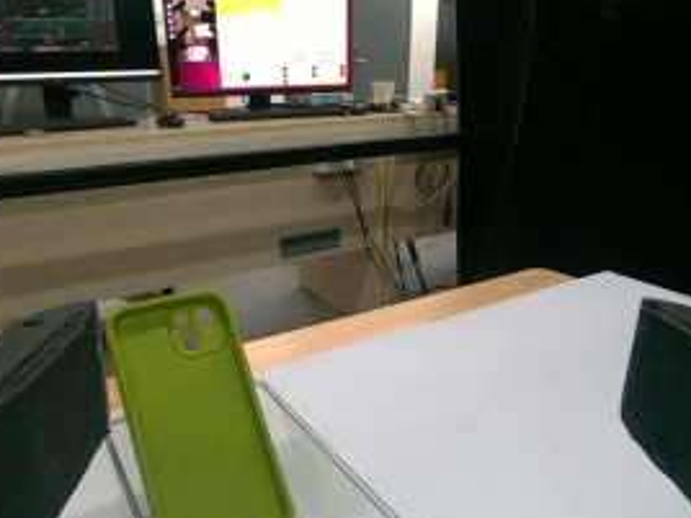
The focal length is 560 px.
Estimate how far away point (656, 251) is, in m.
1.250
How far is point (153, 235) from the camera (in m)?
1.483
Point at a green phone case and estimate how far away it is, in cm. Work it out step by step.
Location: (204, 449)
Opposite edges: (134, 448), (262, 410)
Span in the image = √((262 − 134)² + (448 − 410)²) = 134 px
Real span ≈ 7.5 cm
Depth = focal length × real span ÷ span in the image = 560 × 7.5 ÷ 134 = 31.3 cm
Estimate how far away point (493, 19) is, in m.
1.440
